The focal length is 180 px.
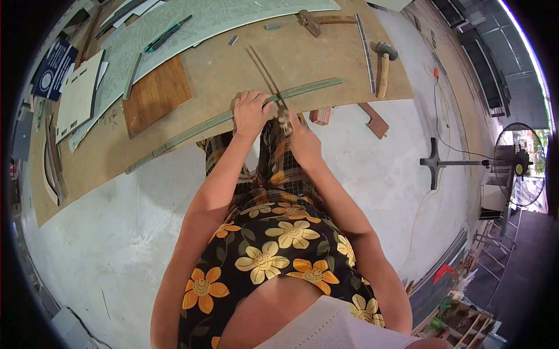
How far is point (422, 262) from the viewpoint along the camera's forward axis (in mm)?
1198

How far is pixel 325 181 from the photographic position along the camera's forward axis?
391 millimetres

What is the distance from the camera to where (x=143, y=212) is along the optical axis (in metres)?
0.813

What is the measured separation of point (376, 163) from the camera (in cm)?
112.0

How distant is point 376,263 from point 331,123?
94.0cm

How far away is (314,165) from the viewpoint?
0.398 m

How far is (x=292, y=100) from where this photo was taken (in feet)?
1.504

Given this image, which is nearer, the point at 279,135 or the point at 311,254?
the point at 311,254

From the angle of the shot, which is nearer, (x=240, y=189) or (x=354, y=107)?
(x=240, y=189)

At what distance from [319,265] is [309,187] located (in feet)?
0.861

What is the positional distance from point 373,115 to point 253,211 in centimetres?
109.2

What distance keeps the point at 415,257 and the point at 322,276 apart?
1.618m

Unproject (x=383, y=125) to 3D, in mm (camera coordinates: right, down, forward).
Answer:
(692, -356, 1106)

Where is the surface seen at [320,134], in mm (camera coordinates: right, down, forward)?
(212, -250, 1057)

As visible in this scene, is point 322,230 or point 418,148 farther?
point 418,148

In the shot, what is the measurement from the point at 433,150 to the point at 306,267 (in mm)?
1656

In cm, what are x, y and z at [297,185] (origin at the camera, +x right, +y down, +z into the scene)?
(3.0, 2.5, 46.5)

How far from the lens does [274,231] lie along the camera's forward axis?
0.271 m

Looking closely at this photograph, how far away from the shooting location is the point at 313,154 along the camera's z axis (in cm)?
40.1

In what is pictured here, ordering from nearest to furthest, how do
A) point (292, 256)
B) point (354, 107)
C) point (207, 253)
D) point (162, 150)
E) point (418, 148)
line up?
point (207, 253) < point (292, 256) < point (162, 150) < point (354, 107) < point (418, 148)

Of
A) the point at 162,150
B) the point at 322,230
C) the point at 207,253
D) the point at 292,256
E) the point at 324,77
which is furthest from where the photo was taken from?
the point at 324,77

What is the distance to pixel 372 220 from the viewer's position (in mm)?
1132

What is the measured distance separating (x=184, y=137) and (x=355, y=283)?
0.470 m
